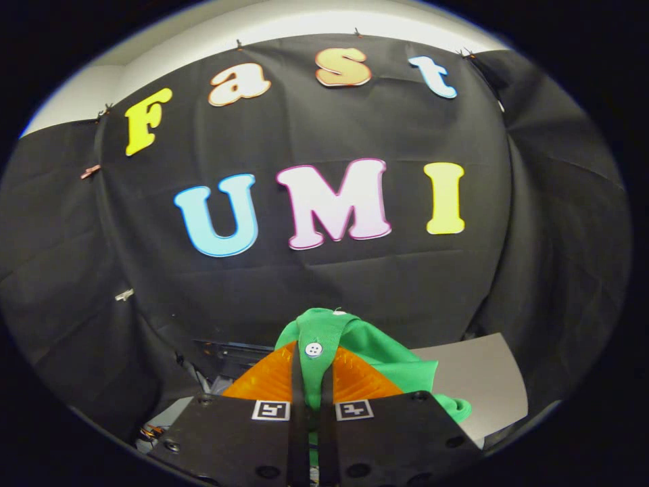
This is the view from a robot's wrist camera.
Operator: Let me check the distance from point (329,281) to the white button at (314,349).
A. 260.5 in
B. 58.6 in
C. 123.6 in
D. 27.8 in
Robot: D.
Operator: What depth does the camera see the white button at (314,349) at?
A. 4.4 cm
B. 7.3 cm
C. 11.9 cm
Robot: C.
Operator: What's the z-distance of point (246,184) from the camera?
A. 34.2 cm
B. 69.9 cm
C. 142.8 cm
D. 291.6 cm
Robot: B.
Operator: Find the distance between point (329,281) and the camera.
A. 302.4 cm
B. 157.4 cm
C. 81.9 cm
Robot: C.
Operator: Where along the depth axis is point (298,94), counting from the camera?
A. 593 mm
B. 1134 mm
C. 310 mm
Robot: A.
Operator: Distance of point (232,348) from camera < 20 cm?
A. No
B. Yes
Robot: A.
